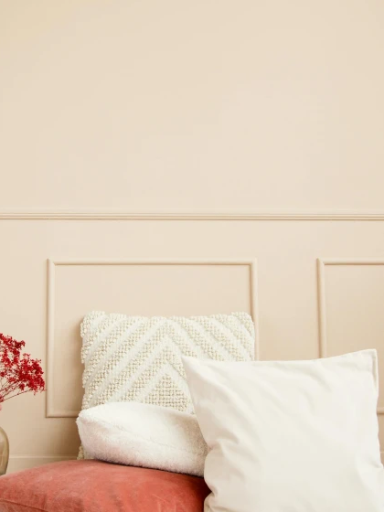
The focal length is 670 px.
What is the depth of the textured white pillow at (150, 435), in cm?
157.1
